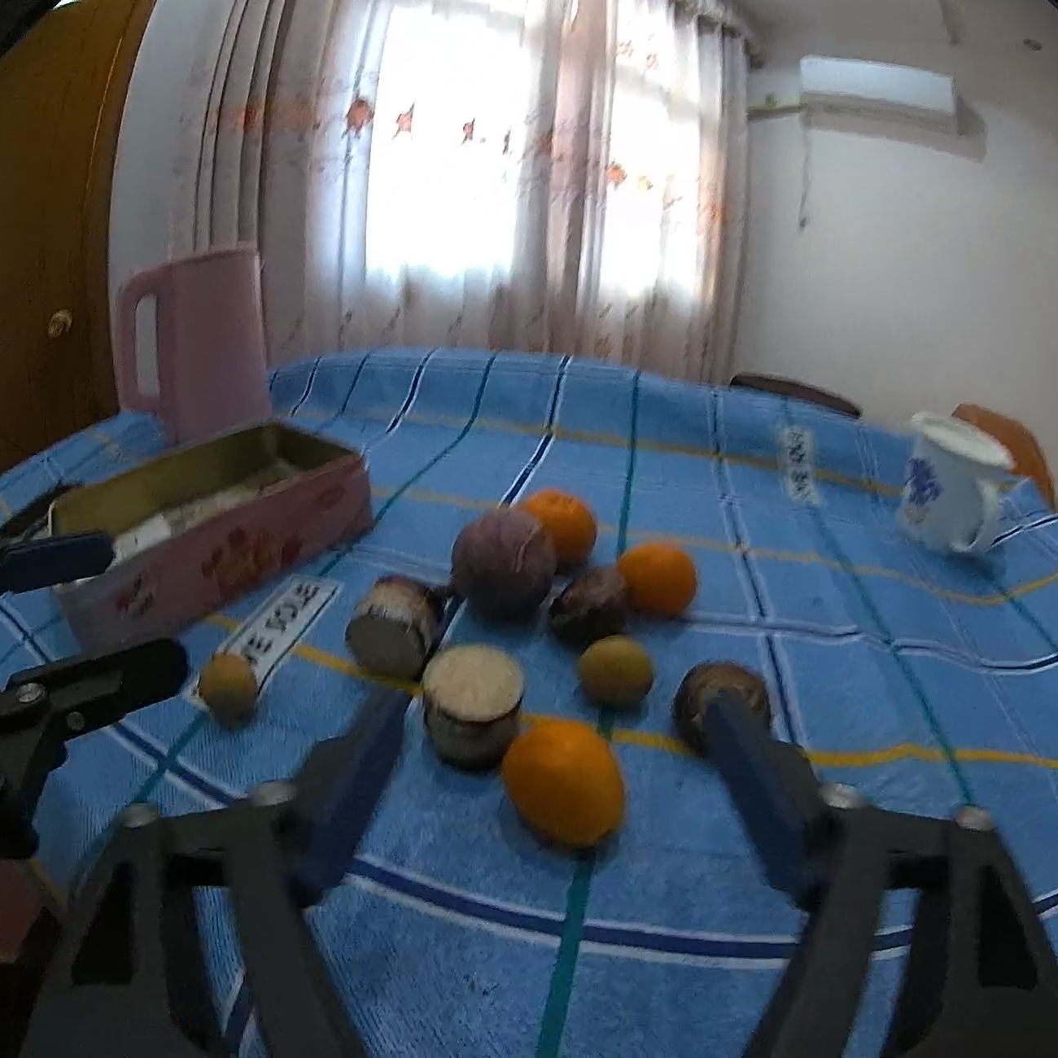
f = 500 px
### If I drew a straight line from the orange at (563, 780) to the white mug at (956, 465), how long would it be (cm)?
About 36.9 centimeters.

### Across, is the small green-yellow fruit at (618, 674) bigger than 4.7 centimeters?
No.

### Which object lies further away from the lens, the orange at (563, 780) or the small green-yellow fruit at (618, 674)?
The small green-yellow fruit.

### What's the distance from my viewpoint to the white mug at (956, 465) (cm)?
About 28.5 centimeters.

